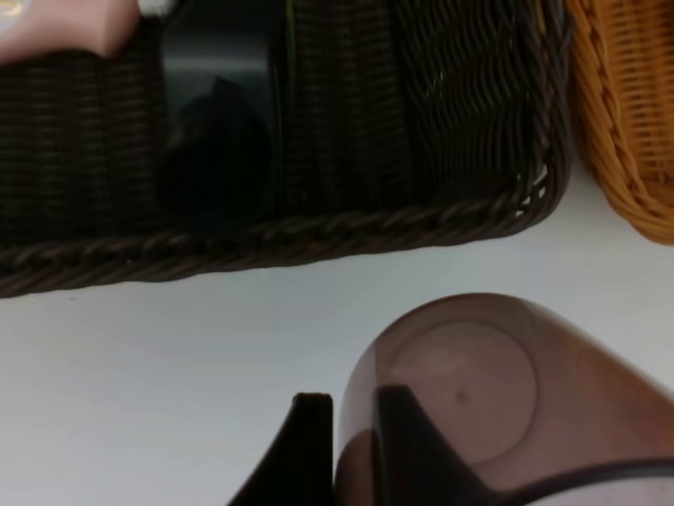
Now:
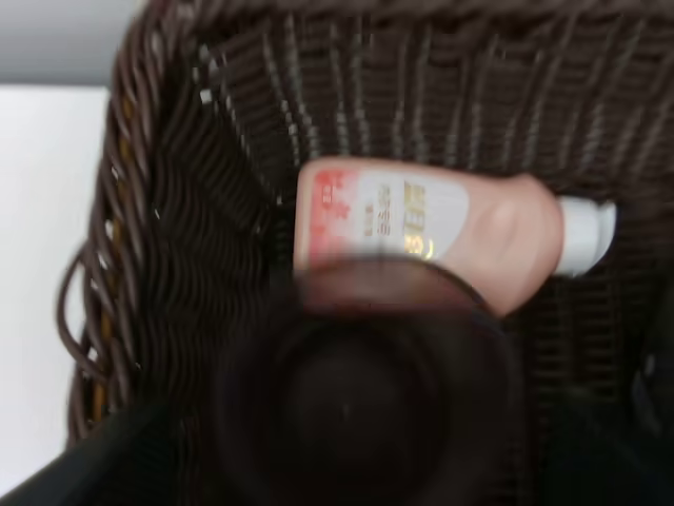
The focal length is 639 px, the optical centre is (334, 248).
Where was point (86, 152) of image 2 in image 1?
out of view
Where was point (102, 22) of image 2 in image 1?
out of view
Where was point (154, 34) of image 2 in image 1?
out of view
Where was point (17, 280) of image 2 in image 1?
out of view
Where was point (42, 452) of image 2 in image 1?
out of view
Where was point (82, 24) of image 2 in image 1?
out of view
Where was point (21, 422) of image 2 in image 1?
out of view
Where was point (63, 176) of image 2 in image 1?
out of view
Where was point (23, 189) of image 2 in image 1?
out of view
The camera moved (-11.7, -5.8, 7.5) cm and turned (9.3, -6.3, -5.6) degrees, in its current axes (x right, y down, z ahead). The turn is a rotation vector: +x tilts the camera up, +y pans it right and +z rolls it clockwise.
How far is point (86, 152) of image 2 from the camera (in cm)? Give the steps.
Same point in image 1: out of view, so can't triangulate
Depth by eye ≈ 27.1 cm
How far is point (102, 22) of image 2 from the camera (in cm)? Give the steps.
Same point in image 1: out of view, so can't triangulate
Depth by eye ≈ 29.0 cm
